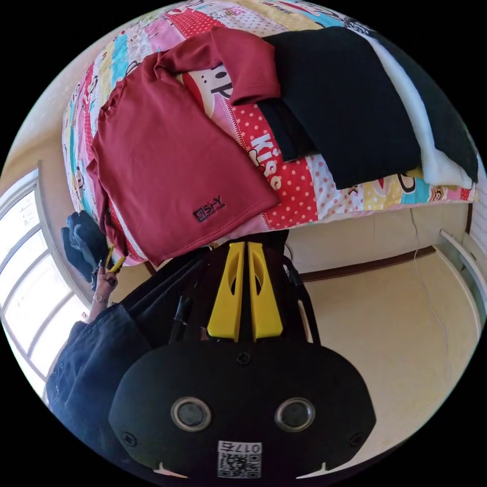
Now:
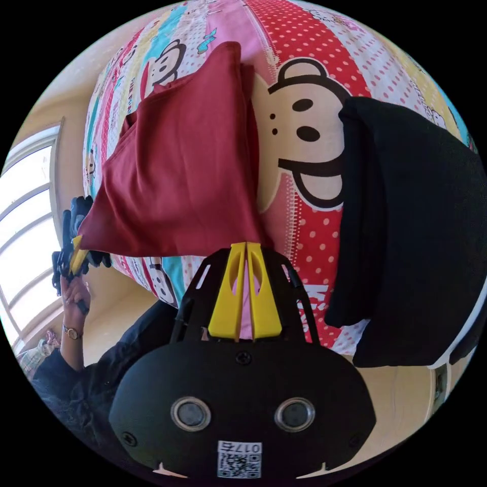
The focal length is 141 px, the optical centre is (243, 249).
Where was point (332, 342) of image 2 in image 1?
[310, 189]
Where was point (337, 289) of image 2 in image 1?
[273, 128]
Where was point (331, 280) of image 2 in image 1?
[268, 129]
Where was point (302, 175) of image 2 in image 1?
[225, 91]
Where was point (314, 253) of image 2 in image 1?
[248, 119]
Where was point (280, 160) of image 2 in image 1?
[212, 91]
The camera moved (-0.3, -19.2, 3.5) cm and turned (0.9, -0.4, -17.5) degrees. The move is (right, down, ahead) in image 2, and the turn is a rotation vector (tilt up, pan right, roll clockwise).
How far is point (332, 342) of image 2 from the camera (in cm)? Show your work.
In image 1: (310, 189)
Lens distortion: too large to triangulate
Depth by eye ≈ 15.9 cm
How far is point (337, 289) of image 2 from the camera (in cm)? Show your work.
In image 1: (273, 128)
Lens distortion: too large to triangulate
Depth by eye ≈ 12.5 cm
